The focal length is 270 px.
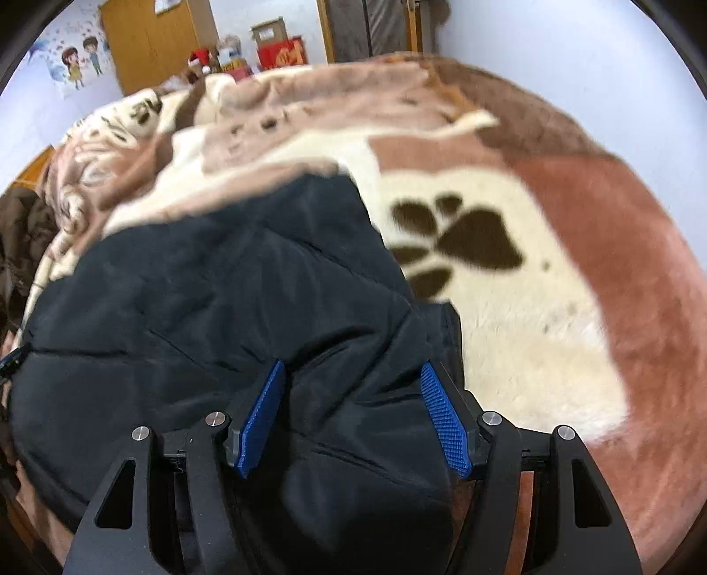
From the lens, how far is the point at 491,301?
0.562ft

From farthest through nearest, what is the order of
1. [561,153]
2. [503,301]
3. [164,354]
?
[561,153] > [503,301] > [164,354]

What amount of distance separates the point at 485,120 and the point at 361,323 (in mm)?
366

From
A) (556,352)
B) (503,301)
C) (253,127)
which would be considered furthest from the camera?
(253,127)

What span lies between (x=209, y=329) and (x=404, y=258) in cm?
15.3

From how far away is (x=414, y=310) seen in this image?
12.8cm

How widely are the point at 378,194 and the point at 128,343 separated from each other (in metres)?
0.243

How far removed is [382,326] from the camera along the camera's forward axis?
0.123 meters

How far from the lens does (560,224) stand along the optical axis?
177 mm

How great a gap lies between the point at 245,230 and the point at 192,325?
6.3 cm

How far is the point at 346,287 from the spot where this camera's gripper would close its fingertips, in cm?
4.1

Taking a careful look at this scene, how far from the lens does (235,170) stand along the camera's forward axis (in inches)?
14.01

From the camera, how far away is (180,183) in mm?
390

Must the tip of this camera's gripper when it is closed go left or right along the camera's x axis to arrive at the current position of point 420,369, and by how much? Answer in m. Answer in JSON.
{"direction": "right", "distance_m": 0.029}

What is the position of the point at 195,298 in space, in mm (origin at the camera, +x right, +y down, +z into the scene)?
(-85, 1, 130)

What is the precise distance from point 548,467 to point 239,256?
16.7 cm

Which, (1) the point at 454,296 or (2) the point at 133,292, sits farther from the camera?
(1) the point at 454,296

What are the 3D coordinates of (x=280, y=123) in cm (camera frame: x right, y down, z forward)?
(-13.2, -31.8, 41.6)

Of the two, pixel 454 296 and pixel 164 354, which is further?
pixel 454 296

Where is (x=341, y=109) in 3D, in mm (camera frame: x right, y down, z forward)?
(-21, -348, 422)

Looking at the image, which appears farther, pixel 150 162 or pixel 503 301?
pixel 150 162

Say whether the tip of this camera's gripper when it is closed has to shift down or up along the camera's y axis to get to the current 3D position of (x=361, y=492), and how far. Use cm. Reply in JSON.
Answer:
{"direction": "down", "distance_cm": 3.9}

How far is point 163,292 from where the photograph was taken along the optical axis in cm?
12.9

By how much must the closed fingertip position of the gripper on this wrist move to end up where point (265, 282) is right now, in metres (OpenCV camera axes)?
(-0.045, -0.043, 0.003)

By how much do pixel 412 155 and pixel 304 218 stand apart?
205mm

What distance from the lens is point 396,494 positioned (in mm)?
83

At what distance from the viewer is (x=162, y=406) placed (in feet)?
0.332
